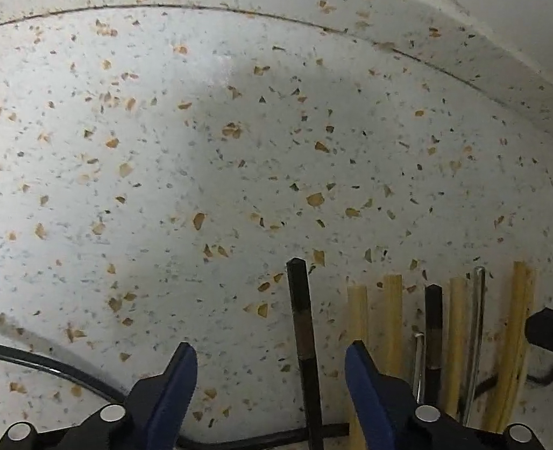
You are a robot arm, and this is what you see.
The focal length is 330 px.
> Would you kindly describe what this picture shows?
The picture shows a pale, brown-flecked surface with several thin sticks in dark, tan and metallic tones, a black cable, and dark gripper fingers at the bottom edge.
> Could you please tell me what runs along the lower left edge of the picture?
A black cable
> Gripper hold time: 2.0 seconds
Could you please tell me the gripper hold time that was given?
The gripper hold time is 2.0 seconds.
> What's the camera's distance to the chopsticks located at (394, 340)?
135 millimeters
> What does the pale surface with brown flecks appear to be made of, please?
It appears to be made of speckled stone or a similar composite.
